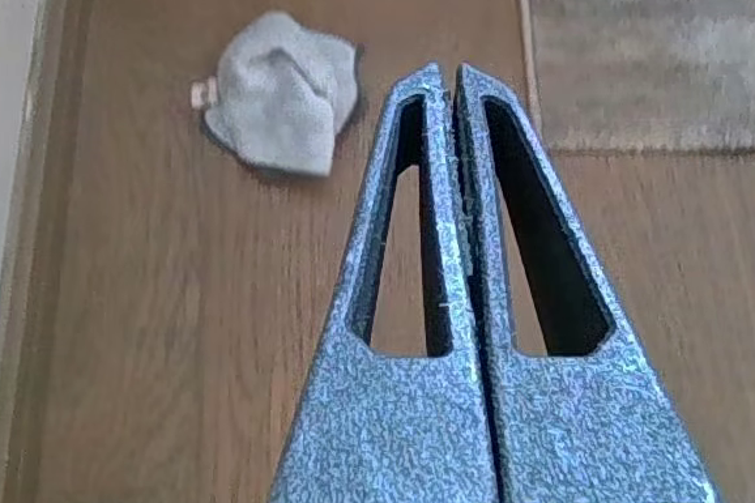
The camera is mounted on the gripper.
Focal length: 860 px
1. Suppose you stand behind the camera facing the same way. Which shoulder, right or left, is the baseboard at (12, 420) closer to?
left
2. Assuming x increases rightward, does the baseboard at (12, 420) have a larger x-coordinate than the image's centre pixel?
no
